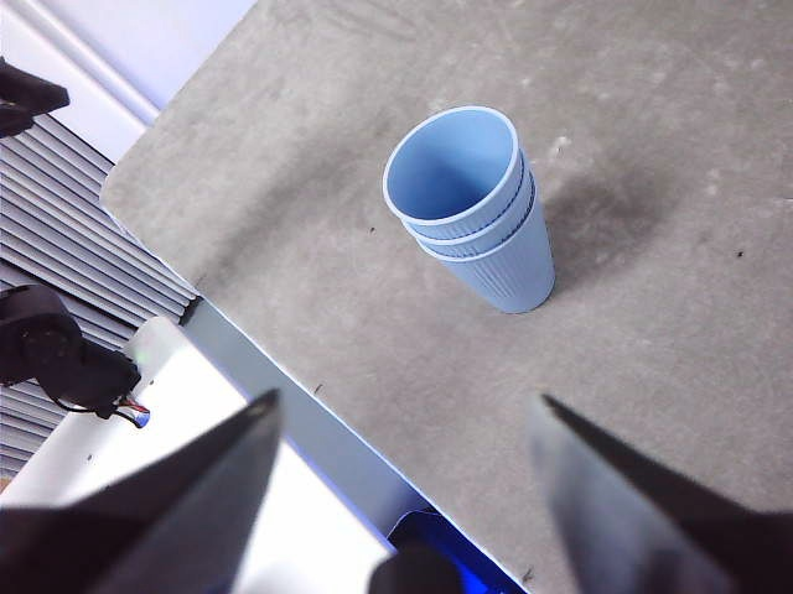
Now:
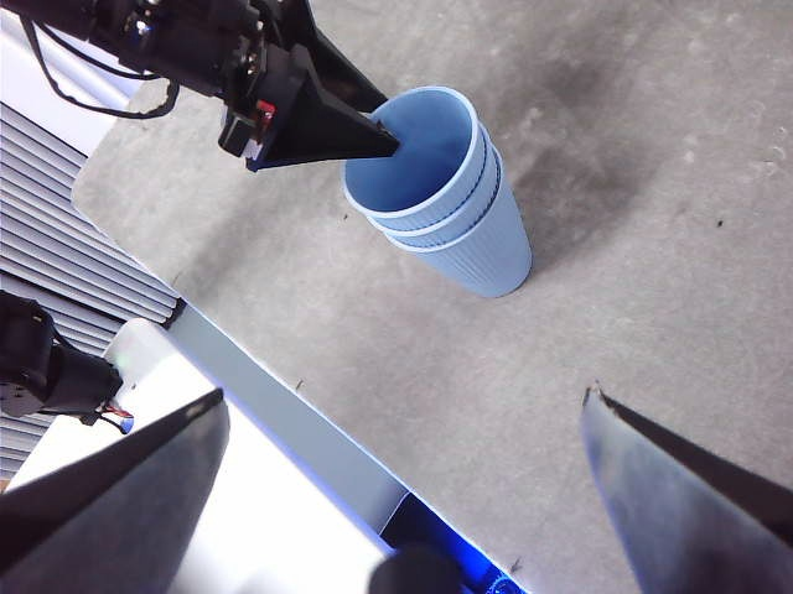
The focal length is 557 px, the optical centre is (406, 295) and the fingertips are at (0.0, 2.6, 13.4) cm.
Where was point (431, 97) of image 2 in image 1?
[474, 116]
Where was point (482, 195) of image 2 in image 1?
[517, 211]
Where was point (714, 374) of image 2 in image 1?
[730, 397]
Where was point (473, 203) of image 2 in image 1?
[509, 217]
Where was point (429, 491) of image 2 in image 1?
[444, 499]
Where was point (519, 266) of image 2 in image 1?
[543, 284]
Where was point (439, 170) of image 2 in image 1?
[478, 184]
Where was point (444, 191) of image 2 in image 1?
[483, 203]
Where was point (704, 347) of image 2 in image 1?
[721, 371]
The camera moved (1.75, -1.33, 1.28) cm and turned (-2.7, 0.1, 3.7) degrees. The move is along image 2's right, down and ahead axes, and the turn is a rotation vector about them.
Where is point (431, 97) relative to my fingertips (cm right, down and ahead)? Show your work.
In image 1: (474, 116)
Lens distortion: small
With the camera's turn undone = (474, 116) rotated by (2.7, -0.1, -3.7) degrees = (461, 83)
Shift in x = 461 - 431 = 30 px
Pixels from centre = 461 - 406 = 55 px
Depth = (focal length * move right - pixels from centre * move ahead) / shift = (557 * 1.75 - 55 * 1.28) / 30 = (974.75 - 70.4) / 30 = 904.35 / 30 = 30.1 cm
Right of the camera = (x - centre x) * depth / focal length = (431 - 406) * 30.1 / 557 = 1.4 cm
Down from the camera = (y - centre y) * depth / focal length = (97 - 295) * 30.1 / 557 = -10.7 cm
Offset = (right, down, depth) - fingertips = (1.4, -10.7, 30.1) - (0.0, 2.6, 13.4) = (1.4, -13.3, 16.7) cm
Would the fingertips close on that exact spot? no
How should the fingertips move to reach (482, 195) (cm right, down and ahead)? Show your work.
In image 1: (517, 211)
Lens distortion: small
With the camera's turn undone = (517, 211) rotated by (2.7, -0.1, -3.7) degrees = (510, 177)
Shift in x = 510 - 482 = 28 px
Pixels from centre = 510 - 406 = 104 px
Depth = (focal length * move right - pixels from centre * move ahead) / shift = (557 * 1.75 - 104 * 1.28) / 28 = (974.75 - 133.12) / 28 = 841.63 / 28 = 30.1 cm
Right of the camera = (x - centre x) * depth / focal length = (482 - 406) * 30.1 / 557 = 4.1 cm
Down from the camera = (y - centre y) * depth / focal length = (195 - 295) * 30.1 / 557 = -5.4 cm
Offset = (right, down, depth) - fingertips = (4.1, -5.4, 30.1) - (0.0, 2.6, 13.4) = (4.1, -8.0, 16.7) cm
Would the fingertips close on that exact spot? no
